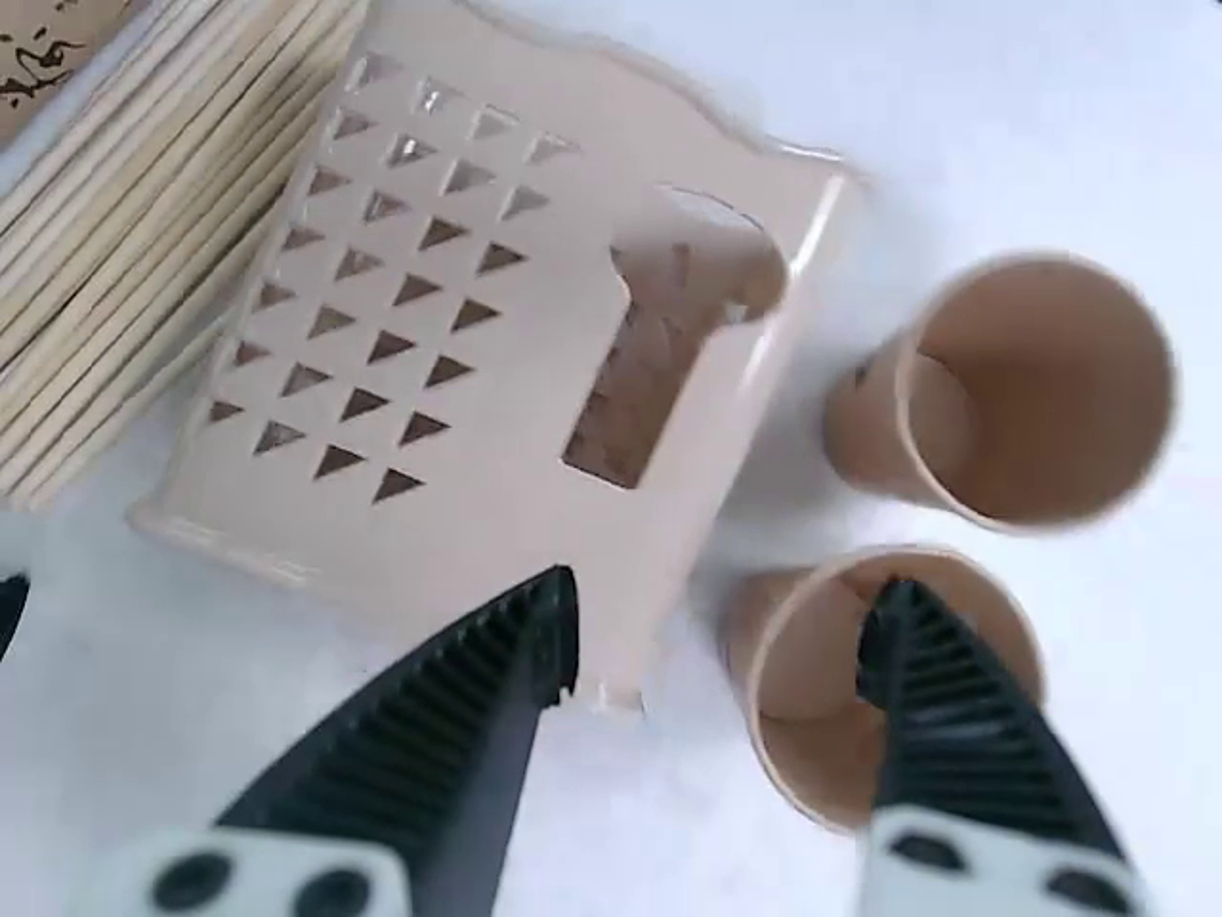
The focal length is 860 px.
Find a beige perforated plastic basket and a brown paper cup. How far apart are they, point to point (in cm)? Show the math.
Beige perforated plastic basket: at (527, 287), depth ≈ 22.1 cm
Brown paper cup: at (1016, 411), depth ≈ 27.3 cm
Gap in the image plane ≈ 15.2 cm
Depth gap = 27.3 - 22.1 = 5.2 cm
Distance = √(gap in the image plane² + depth gap²) = √(15.2² + 5.2²) = 16.1 cm
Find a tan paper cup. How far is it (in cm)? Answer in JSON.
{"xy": [795, 740], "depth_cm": 26.6}
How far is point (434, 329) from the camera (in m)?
0.221
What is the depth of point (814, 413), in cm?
29.4
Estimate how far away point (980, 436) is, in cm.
29.3
